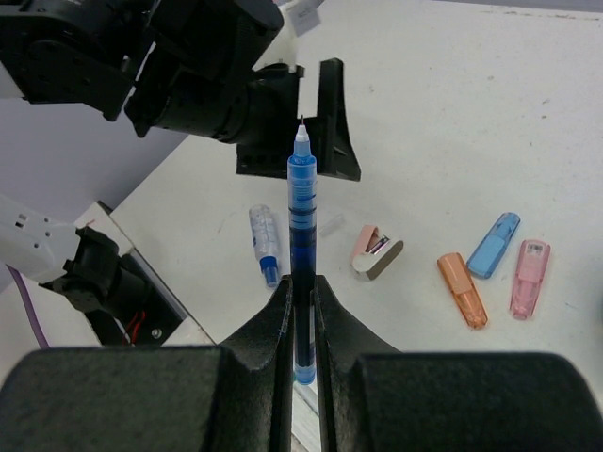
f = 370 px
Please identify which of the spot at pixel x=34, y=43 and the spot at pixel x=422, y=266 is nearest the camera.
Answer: The spot at pixel x=34, y=43 sits closer.
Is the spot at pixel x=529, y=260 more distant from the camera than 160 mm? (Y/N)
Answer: Y
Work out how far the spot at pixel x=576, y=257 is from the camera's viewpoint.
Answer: Roughly 373 mm from the viewpoint.
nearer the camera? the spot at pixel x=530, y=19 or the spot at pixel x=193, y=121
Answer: Pretty sure it's the spot at pixel x=193, y=121.
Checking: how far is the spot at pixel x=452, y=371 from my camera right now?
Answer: Somewhere near 33 mm.
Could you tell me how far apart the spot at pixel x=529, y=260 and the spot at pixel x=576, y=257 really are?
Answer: It comes to 46 mm.
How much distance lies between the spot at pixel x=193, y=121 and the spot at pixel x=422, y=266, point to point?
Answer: About 293 mm apart.
